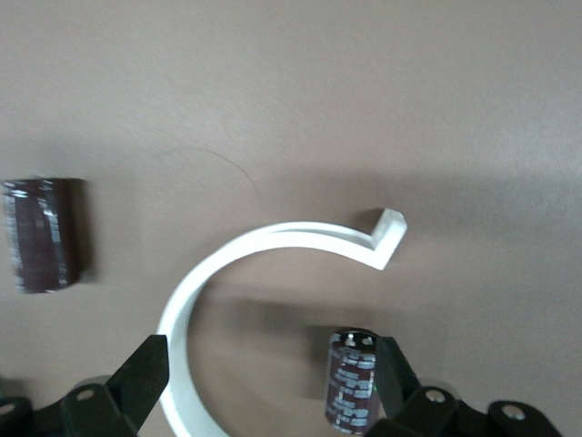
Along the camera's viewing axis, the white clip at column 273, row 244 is 17 cm out.
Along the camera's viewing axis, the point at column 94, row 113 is 20 cm out.
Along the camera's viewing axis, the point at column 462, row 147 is 18 cm out.
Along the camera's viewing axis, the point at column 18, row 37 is 19 cm out.
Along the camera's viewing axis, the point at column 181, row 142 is 20 cm out.
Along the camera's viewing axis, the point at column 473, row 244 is 19 cm out.
